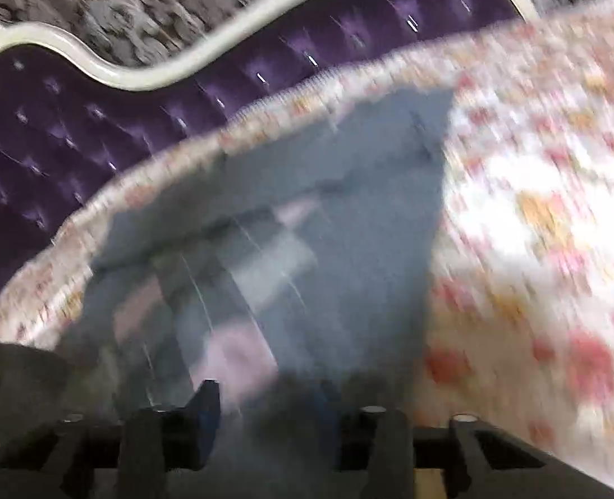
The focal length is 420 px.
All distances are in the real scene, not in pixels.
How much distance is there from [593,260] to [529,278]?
0.046 m

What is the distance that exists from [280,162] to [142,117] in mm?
472

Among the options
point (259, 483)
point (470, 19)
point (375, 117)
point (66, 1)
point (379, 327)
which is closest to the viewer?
point (259, 483)

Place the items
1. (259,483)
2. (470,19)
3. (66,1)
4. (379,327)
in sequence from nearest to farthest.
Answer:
(259,483), (379,327), (470,19), (66,1)

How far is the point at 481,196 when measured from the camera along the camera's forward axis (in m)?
0.276

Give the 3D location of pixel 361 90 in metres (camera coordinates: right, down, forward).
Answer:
(0.077, -0.218, 0.542)

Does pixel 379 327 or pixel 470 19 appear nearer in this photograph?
pixel 379 327

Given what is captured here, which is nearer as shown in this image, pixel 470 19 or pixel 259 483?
pixel 259 483

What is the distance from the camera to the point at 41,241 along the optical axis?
2.565ft

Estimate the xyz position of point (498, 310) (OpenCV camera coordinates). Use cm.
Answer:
(10.3, 3.0, 20.5)

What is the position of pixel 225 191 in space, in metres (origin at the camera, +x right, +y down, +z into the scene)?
(-0.090, -0.066, 0.459)

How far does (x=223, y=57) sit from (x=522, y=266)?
64.8 cm

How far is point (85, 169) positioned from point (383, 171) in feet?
2.353

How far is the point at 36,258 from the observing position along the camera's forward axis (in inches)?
27.55

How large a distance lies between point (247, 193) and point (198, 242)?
0.074m

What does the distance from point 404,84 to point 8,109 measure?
0.797 metres

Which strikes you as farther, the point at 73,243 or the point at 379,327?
the point at 73,243

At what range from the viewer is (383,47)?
0.619 m

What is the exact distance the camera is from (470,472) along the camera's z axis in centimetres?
6.4

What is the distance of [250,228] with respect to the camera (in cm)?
36.3

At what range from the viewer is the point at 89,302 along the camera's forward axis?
0.409 metres

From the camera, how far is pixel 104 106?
0.760m

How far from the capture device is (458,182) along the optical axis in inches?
11.58
